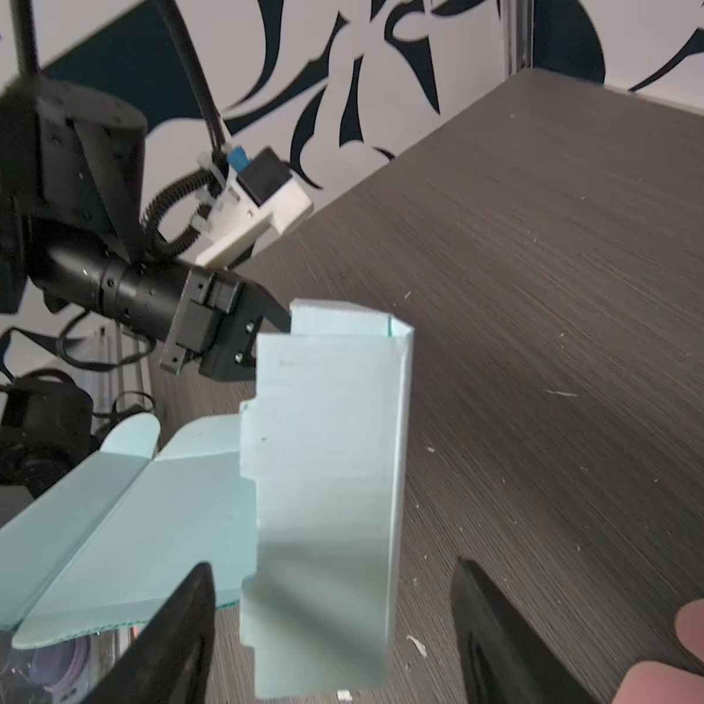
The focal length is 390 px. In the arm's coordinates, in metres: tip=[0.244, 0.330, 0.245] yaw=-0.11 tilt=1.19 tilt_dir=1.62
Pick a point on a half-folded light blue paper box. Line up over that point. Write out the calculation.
Half-folded light blue paper box: at (328, 456)
Spot straight below the gripper: (346, 590)
Error right in the picture ≈ 0.005 m, ignoring height (the point only appears left of the landing spot because of the viewpoint)
Error up in the picture ≈ 0.023 m
Picture right, in the arm's axes = (cos(yaw), sin(yaw)) = (cos(-0.11), sin(-0.11)) = (0.994, -0.110)
Picture up, in the arm's axes = (-sin(yaw), cos(yaw)) = (0.110, 0.994)
Move = error right × picture right + error up × picture up = 0.005 × (0.994, -0.110) + 0.023 × (0.110, 0.994) = (0.008, 0.022) m
New position = tip + move = (0.244, 0.330) + (0.008, 0.022) = (0.252, 0.352) m
Length of the move = √(0.008² + 0.022²) = 0.023 m
Lined up before the move (within 0.02 m)? 0.023 ≥ 0.02, so no
